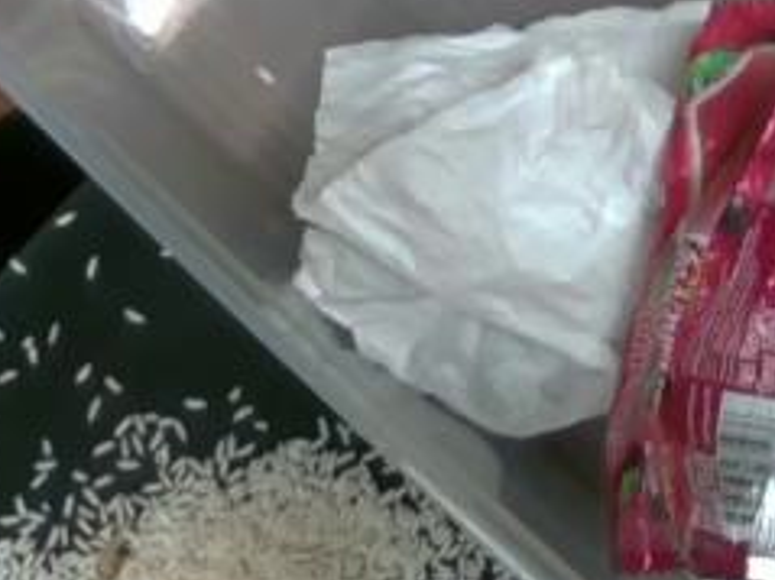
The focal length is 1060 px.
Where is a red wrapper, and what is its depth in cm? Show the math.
Pixel: (715, 406)
Endpoints: (697, 570), (762, 1)
Apparent size = √((762 - 697)² + (570 - 1)²) = 573 px
Real size ≈ 12.5 cm
Distance = focal length × real size / apparent size = 1060 × 12.5 / 573 = 23.1 cm
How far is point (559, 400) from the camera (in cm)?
24.0
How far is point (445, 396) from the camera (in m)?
0.241
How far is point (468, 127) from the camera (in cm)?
23.9
